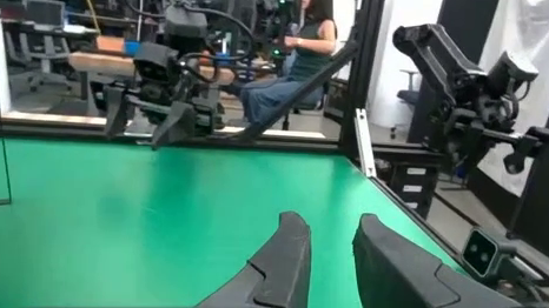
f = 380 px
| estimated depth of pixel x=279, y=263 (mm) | 73 |
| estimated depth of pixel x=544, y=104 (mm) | 2168 |
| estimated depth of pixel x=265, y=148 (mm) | 686 |
